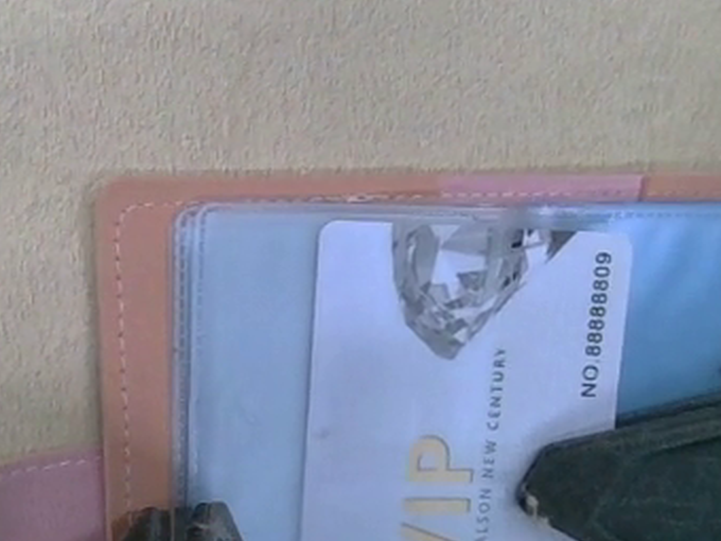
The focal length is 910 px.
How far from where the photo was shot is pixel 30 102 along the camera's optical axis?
13.3cm

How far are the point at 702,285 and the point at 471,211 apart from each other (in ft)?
0.180

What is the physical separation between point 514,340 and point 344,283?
0.112ft

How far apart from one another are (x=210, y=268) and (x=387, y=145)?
38 mm

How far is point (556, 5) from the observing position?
0.170 m

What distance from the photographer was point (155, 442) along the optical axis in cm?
14.3

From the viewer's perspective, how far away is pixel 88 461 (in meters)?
0.140

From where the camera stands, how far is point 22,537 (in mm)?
136

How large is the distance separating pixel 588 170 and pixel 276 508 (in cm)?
8.5

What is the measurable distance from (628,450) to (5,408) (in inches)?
4.01

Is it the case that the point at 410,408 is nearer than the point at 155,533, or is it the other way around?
the point at 155,533

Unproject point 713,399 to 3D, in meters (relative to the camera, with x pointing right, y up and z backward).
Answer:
(0.060, -0.023, -0.163)

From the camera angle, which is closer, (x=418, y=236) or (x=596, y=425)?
(x=418, y=236)

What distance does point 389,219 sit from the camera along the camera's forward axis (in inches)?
6.02

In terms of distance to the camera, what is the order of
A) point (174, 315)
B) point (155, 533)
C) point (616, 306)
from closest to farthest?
point (155, 533), point (174, 315), point (616, 306)

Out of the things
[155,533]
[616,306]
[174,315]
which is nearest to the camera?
[155,533]

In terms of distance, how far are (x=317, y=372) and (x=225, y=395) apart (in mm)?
16

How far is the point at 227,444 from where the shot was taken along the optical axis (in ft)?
0.479

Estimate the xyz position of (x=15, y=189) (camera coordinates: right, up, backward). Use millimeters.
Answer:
(-52, 12, -133)

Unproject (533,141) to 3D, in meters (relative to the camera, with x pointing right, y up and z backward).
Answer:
(0.030, 0.023, -0.172)

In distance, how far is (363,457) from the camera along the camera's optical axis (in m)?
0.155

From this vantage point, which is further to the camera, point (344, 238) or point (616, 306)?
point (616, 306)

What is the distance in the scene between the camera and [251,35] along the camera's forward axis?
0.481ft
